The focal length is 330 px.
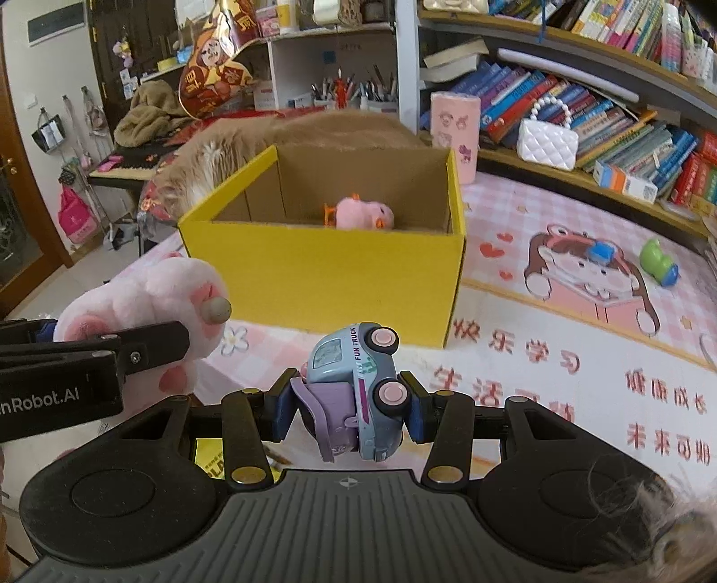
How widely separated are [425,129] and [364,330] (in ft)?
2.217

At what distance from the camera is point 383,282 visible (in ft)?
0.848

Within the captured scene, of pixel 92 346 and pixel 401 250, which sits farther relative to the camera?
pixel 401 250

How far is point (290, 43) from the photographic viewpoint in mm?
754

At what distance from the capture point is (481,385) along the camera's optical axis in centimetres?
26.4

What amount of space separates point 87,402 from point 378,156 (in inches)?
15.84

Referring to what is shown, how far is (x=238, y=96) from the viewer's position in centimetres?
85.8

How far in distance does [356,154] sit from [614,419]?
41.6cm

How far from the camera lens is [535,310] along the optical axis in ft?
1.062

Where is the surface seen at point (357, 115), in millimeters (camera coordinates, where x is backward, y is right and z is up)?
(-525, 21, 319)

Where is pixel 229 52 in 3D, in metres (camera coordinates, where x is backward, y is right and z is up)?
(-0.699, -0.320, 0.675)

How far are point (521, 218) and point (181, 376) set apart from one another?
512 millimetres

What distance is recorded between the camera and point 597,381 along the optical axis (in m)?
0.248

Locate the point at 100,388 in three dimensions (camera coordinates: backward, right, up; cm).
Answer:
(-7.6, -7.2, -2.6)

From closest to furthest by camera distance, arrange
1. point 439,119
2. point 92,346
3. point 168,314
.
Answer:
point 92,346
point 168,314
point 439,119

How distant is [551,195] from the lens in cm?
53.9

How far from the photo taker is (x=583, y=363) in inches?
10.43

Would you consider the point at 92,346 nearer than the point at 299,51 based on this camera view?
Yes

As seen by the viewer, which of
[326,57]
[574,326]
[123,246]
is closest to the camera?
[574,326]

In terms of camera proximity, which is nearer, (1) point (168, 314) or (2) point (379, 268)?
(1) point (168, 314)

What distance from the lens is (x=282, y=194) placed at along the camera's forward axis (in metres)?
0.463

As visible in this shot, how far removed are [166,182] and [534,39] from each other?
0.781m

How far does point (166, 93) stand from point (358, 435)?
138.8cm
